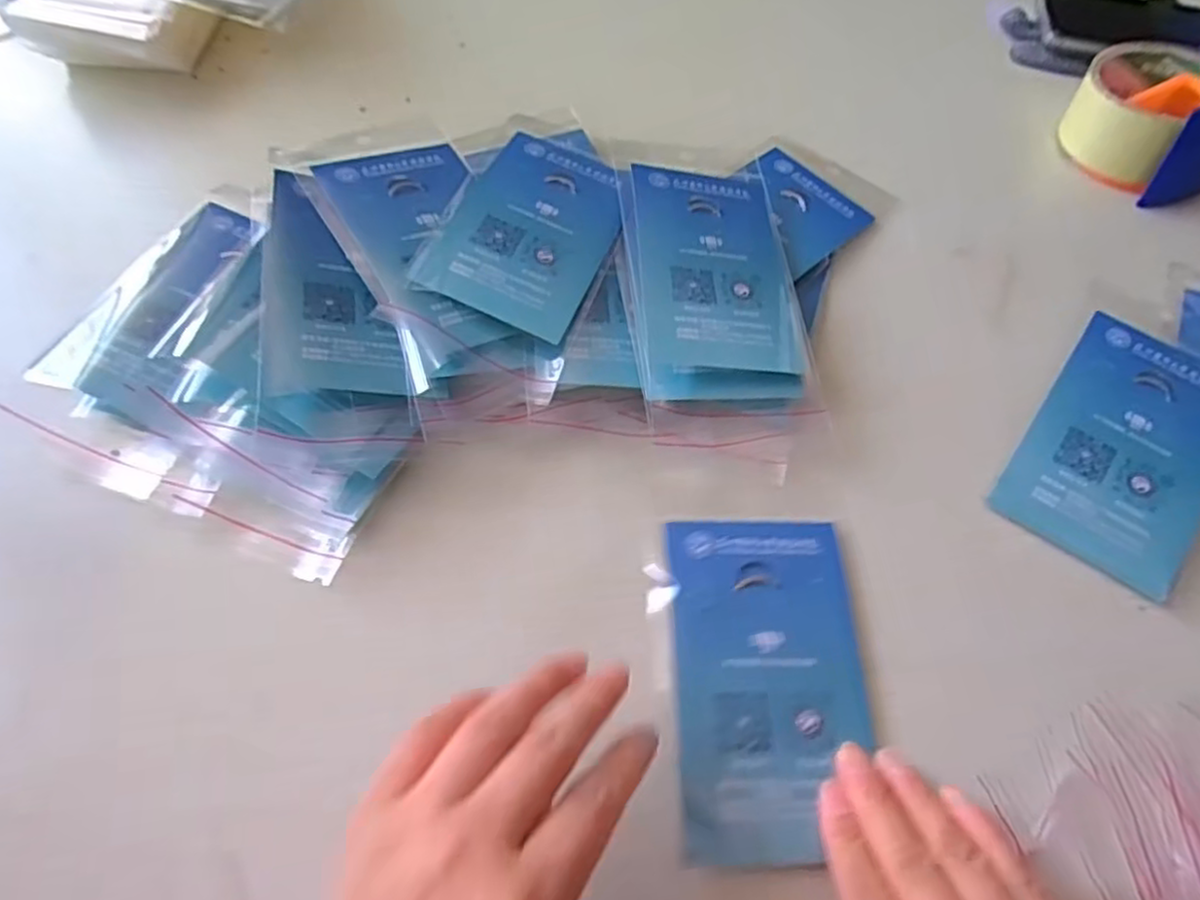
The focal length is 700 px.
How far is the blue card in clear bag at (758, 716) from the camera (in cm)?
29.0
